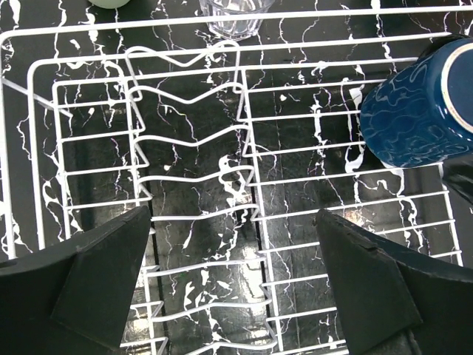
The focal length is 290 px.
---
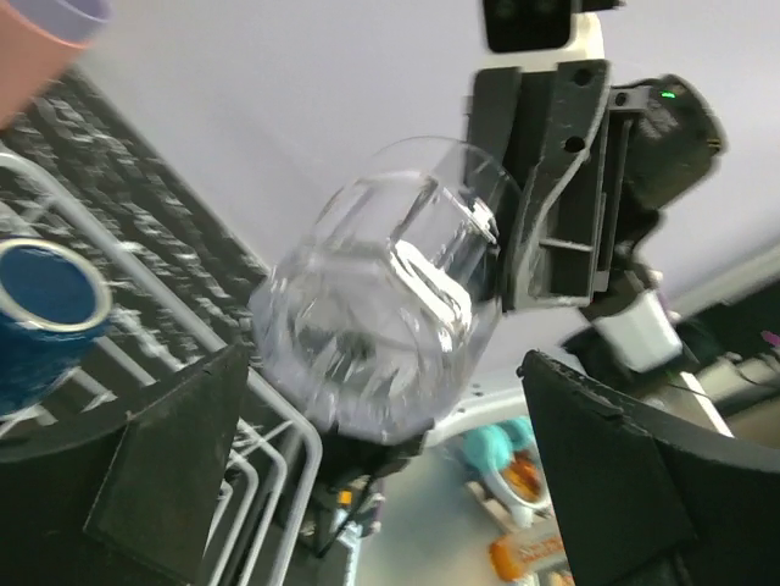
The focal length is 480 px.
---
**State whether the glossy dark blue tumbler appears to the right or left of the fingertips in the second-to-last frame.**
right

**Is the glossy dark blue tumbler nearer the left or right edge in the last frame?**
left

